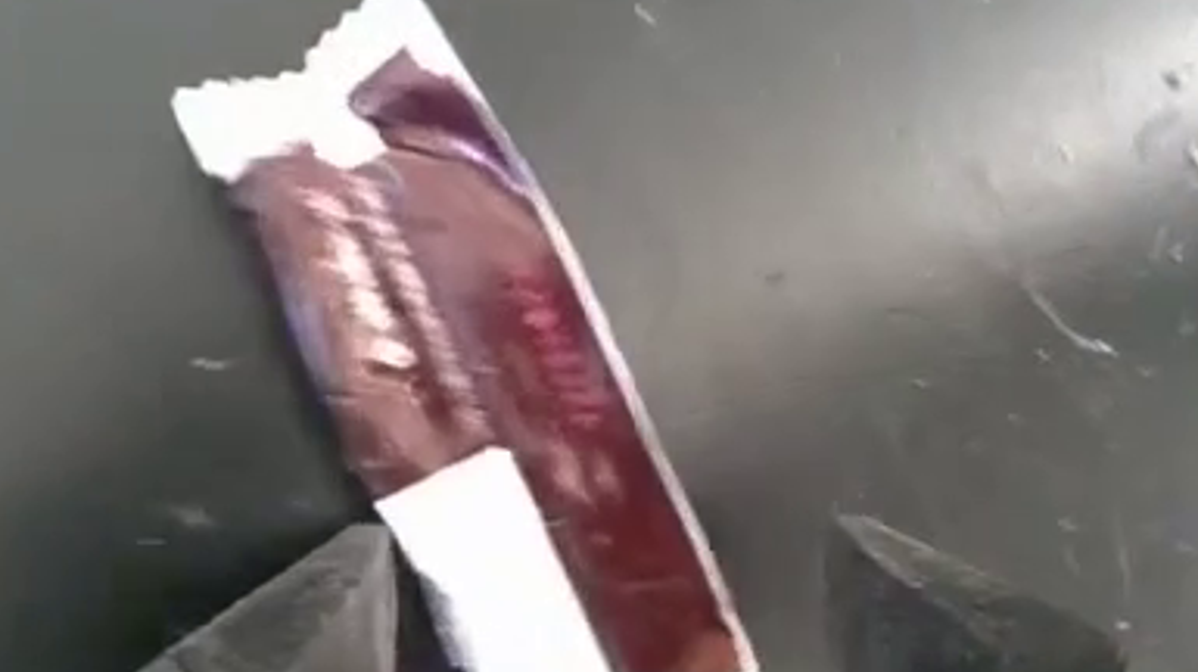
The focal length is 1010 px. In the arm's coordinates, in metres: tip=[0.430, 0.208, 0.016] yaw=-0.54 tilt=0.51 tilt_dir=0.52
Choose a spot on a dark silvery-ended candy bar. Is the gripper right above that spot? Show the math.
Dark silvery-ended candy bar: at (505, 458)
Spot straight below the gripper: (597, 578)
Gap right in the picture ≈ -0.010 m
Gap up in the picture ≈ 0.014 m
Picture right, in the arm's axes = (cos(yaw), sin(yaw)) = (cos(-0.54), sin(-0.54)) = (0.858, -0.514)
Picture up, in the arm's axes = (-sin(yaw), cos(yaw)) = (0.514, 0.858)
Move = gap right × picture right + gap up × picture up = -0.010 × (0.858, -0.514) + 0.014 × (0.514, 0.858) = (-0.001, 0.017) m
Target = tip + move = (0.430, 0.208) + (-0.001, 0.017) = (0.429, 0.225) m
Length of the move = √((-0.001)² + 0.017²) = 0.017 m
Lined up (within 0.02 m)? 0.017 < 0.02, so yes
